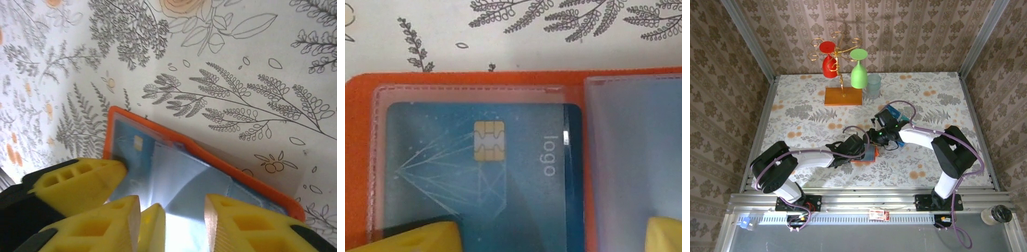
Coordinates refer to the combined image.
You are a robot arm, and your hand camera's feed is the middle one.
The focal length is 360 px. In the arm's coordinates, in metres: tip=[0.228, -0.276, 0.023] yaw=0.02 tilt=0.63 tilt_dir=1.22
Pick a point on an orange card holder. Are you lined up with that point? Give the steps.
Orange card holder: pixel (350, 162)
Where the gripper would land if it went straight down: (546, 231)
Error right in the image ≈ -0.052 m
Error up in the image ≈ 0.020 m
Image right, in the arm's axes = (cos(yaw), sin(yaw)) = (cos(0.02), sin(0.02)) = (1.000, 0.020)
Image up, in the arm's axes = (-sin(yaw), cos(yaw)) = (-0.020, 1.000)
Move = error right × image right + error up × image up = -0.052 × (1.000, 0.020) + 0.020 × (-0.020, 1.000) = (-0.052, 0.019) m
New position = tip + move = (0.228, -0.276) + (-0.052, 0.019) = (0.176, -0.257) m
Distance to move = √((-0.052)² + 0.019²) = 0.055 m
Lined up (within 0.02 m)? 0.055 ≥ 0.02, so no
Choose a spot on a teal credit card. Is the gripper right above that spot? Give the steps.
Teal credit card: pixel (488, 179)
Where the gripper would land if it went straight down: (546, 231)
Error right in the image ≈ -0.016 m
Error up in the image ≈ 0.015 m
Image right, in the arm's axes = (cos(yaw), sin(yaw)) = (cos(0.02), sin(0.02)) = (1.000, 0.020)
Image up, in the arm's axes = (-sin(yaw), cos(yaw)) = (-0.020, 1.000)
Move = error right × image right + error up × image up = -0.016 × (1.000, 0.020) + 0.015 × (-0.020, 1.000) = (-0.016, 0.015) m
New position = tip + move = (0.228, -0.276) + (-0.016, 0.015) = (0.212, -0.261) m
Distance to move = √((-0.016)² + 0.015²) = 0.022 m
Lined up (within 0.02 m)? 0.022 ≥ 0.02, so no
